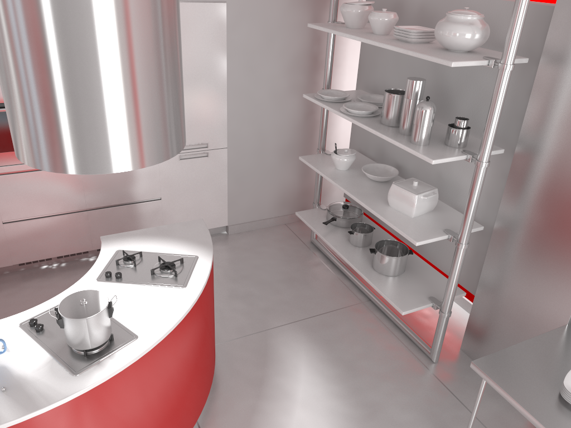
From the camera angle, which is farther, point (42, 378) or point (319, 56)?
point (319, 56)

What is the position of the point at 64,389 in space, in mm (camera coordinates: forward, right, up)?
(1846, -823, -657)

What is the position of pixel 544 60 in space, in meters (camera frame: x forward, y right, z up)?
(2.52, 1.32, 0.78)

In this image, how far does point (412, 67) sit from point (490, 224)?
48.5 inches

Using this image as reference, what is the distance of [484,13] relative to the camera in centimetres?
288

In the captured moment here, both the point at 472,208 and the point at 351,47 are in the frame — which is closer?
the point at 472,208

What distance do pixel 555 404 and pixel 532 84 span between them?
1624 mm

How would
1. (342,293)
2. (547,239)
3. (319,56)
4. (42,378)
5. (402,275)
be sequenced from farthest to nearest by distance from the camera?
(319,56), (342,293), (402,275), (547,239), (42,378)

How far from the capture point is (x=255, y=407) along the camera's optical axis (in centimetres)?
291

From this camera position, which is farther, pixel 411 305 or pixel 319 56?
pixel 319 56

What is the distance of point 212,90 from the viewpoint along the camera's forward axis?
13.2 ft

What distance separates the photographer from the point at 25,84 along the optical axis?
5.22 feet

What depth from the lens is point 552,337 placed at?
8.34 feet

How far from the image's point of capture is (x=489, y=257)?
10.0ft

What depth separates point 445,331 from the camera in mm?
3182

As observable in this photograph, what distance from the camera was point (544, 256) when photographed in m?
2.70

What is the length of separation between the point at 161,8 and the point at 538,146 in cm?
204

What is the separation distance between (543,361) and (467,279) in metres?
1.01

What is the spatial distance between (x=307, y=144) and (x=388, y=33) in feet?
5.35

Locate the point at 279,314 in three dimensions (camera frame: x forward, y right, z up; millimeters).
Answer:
(3675, -44, -744)

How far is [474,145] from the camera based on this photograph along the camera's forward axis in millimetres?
2891

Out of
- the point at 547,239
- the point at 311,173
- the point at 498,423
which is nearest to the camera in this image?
the point at 547,239

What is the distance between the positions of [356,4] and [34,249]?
120 inches
